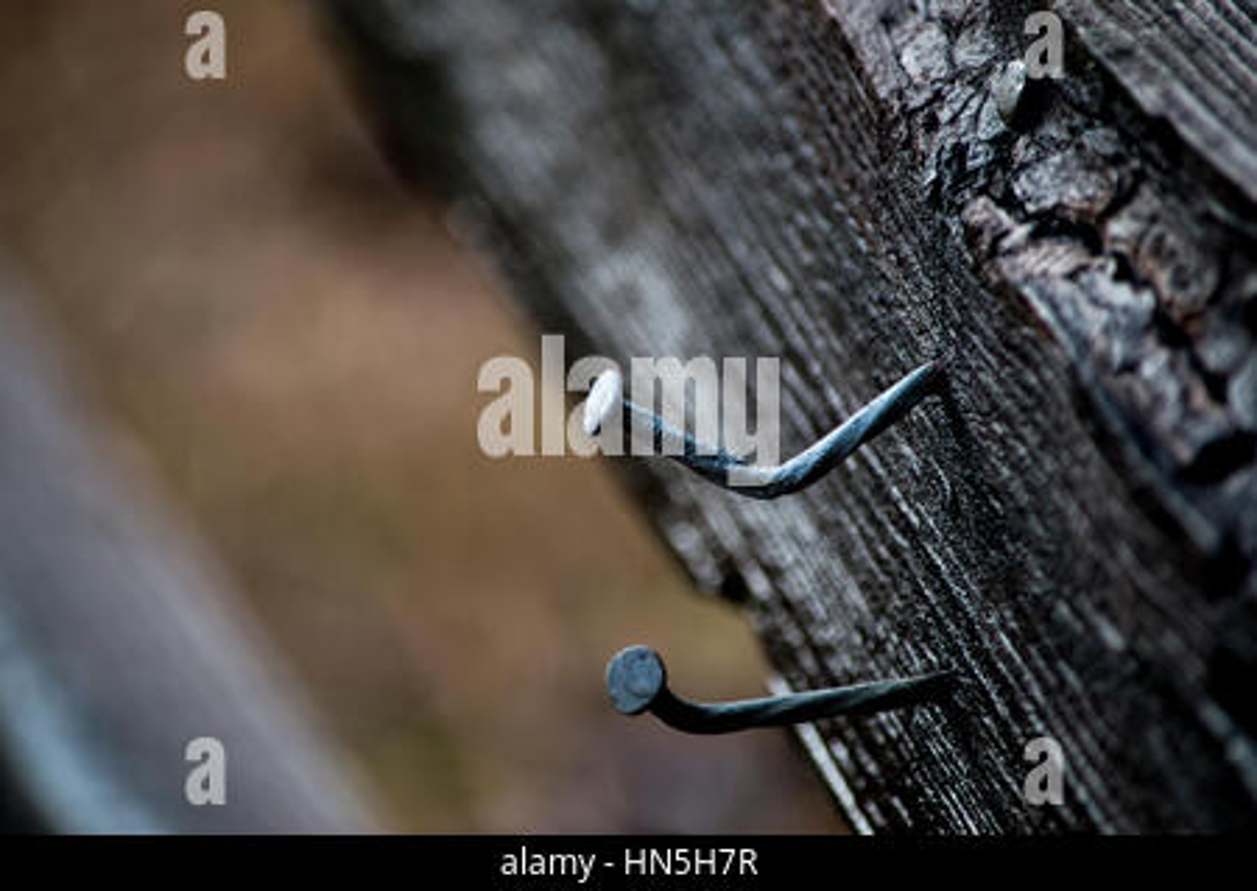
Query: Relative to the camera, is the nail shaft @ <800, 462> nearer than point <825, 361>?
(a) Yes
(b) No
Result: (a)
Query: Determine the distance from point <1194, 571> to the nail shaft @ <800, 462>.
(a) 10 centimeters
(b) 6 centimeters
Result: (b)
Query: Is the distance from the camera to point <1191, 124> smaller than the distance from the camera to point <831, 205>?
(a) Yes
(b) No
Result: (a)
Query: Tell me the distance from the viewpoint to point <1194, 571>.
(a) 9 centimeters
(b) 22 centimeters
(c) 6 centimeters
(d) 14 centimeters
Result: (b)
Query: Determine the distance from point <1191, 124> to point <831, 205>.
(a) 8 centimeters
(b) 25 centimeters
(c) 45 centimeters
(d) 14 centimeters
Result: (a)
